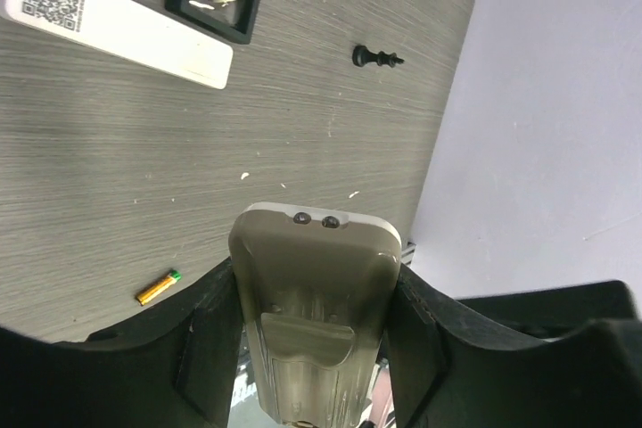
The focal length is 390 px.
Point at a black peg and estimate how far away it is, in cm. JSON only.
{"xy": [364, 57], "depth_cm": 47.5}
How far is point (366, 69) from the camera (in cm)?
51.0
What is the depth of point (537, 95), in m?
0.692
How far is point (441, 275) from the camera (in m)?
0.857
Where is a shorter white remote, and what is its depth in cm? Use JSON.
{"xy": [114, 26], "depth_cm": 23.8}
